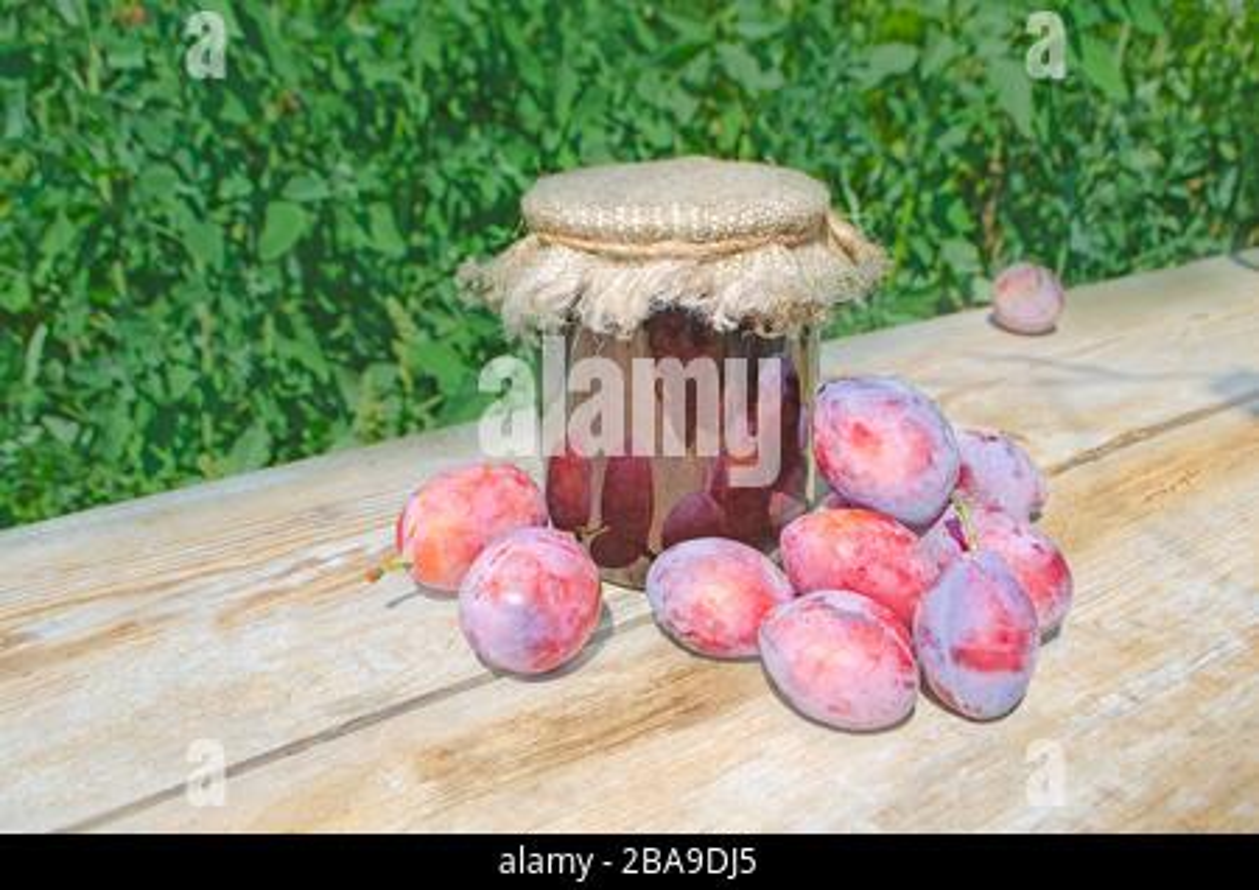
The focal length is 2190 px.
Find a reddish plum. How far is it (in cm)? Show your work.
Pixel: (977, 636)
Endpoints: (972, 555), (983, 717)
Apparent span = √((983 - 972)² + (717 - 555)²) = 162 px
Physical span ≈ 4.4 cm
Distance = focal length × physical span / apparent span = 2190 × 4.4 / 162 = 59.5 cm
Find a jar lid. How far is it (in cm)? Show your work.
Pixel: (678, 247)
Endpoints: (465, 264), (874, 247)
Apparent span = √((874 - 465)² + (264 - 247)²) = 409 px
Physical span ≈ 11.7 cm
Distance = focal length × physical span / apparent span = 2190 × 11.7 / 409 = 62.6 cm
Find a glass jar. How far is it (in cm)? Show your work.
Pixel: (675, 438)
Endpoints: (546, 468), (809, 407)
Apparent span = √((809 - 546)² + (468 - 407)²) = 270 px
Physical span ≈ 8.1 cm
Distance = focal length × physical span / apparent span = 2190 × 8.1 / 270 = 65.7 cm
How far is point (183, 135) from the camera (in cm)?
91.0
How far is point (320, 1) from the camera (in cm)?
96.0
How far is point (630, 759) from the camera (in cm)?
58.7
